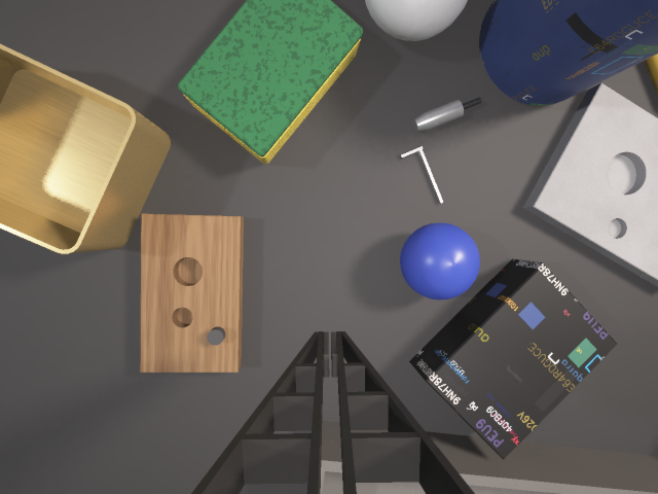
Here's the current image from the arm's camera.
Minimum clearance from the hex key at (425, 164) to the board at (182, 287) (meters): 0.100
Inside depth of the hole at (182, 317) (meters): 0.009
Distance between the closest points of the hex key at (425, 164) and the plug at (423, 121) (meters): 0.009
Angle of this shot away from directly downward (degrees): 5
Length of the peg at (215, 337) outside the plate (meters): 0.006
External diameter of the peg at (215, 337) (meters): 0.009
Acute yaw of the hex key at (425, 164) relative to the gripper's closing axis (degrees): 67
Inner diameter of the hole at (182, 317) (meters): 0.011
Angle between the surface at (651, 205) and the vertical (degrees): 90
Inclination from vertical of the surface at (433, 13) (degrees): 27
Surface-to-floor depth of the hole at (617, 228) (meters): 0.004
